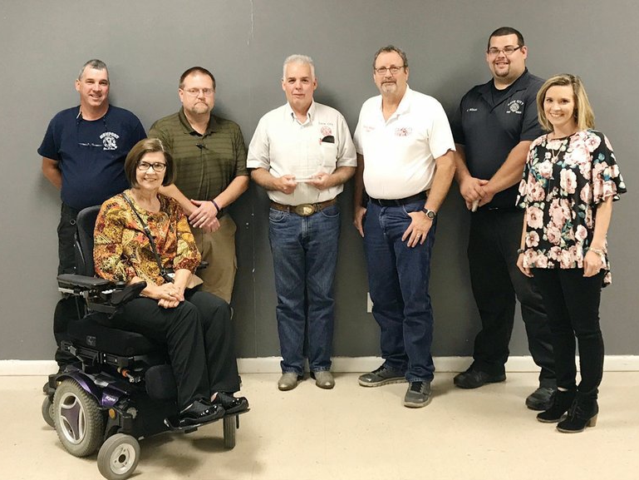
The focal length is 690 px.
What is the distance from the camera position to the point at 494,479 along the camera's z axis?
272 centimetres

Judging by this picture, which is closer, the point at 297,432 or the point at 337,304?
the point at 297,432

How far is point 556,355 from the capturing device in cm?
315

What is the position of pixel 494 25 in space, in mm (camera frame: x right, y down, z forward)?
(967, -1182, 3777)

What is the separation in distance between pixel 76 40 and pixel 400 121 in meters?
1.84

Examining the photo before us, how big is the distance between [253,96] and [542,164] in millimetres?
1659

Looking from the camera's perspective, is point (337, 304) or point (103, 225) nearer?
point (103, 225)

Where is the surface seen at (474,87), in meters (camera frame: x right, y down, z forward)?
(0.83, -0.81, 3.65)

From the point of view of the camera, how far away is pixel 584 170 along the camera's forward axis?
2880 millimetres

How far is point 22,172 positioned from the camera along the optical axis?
3882 mm

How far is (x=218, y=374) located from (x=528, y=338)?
5.66 ft

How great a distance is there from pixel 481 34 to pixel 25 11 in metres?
2.50

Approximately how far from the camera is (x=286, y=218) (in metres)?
3.68

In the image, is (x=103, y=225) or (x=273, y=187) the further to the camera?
(x=273, y=187)

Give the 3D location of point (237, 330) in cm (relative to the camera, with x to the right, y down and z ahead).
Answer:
(-48, 53, 403)

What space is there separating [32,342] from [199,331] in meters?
1.67

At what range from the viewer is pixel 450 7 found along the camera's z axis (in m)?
3.77

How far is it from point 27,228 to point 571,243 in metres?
2.92

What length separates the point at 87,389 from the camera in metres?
2.83

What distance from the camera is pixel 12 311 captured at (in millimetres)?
3967

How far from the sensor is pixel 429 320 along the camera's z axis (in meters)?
3.54
